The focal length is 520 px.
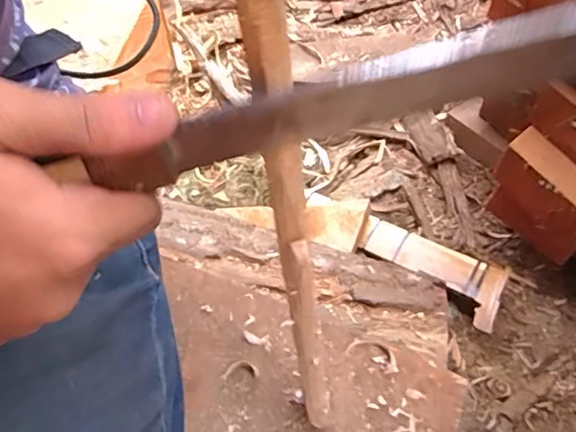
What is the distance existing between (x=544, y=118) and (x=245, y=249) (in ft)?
1.303

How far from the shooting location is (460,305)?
2.303ft

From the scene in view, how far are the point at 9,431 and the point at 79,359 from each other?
0.139 ft

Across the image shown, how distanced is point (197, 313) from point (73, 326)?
0.151 meters

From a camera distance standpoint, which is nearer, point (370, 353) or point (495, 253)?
point (370, 353)

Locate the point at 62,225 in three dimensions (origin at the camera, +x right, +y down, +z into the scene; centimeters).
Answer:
(-6.7, 0.2, 15.9)

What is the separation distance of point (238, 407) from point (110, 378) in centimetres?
13.1

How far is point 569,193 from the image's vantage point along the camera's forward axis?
56.3cm

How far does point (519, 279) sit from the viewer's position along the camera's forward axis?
2.386 feet

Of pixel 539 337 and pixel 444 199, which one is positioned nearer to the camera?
pixel 539 337

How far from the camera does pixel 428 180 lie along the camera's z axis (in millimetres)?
839

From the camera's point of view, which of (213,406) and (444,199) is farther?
(444,199)

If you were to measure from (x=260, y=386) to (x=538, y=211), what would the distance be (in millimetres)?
408

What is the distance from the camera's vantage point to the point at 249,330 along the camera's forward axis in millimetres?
416

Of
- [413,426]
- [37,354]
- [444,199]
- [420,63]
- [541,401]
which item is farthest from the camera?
[444,199]

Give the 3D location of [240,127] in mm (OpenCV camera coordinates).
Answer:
(-16, -31, 181)

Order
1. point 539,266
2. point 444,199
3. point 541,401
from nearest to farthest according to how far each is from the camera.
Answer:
point 541,401, point 539,266, point 444,199

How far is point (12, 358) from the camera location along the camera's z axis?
267 millimetres

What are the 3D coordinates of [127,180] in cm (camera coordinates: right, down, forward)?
(-5.4, -1.2, 17.7)

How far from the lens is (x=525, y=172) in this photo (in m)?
0.594

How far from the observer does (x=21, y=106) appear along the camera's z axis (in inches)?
5.96

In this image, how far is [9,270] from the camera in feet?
0.506

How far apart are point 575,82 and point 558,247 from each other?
203mm
